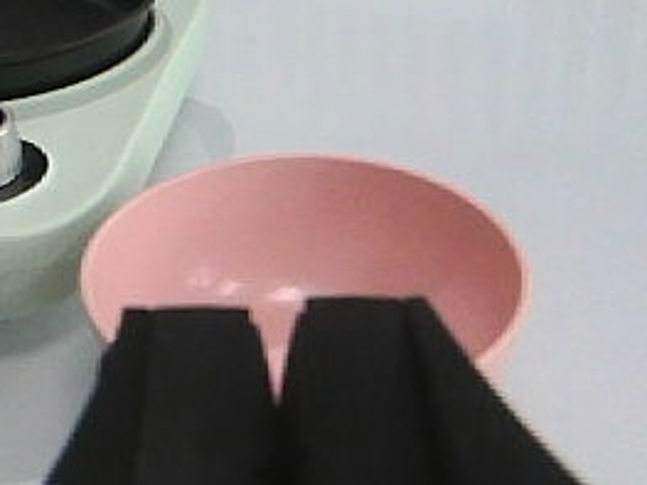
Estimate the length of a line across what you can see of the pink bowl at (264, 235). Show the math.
Real span ≈ 13.1 cm
Edge pixels: (82, 269), (525, 269)
Span in the image = 525 − 82 = 443 px
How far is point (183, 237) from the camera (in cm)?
39.9
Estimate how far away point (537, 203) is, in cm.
50.6
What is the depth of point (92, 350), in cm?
41.9
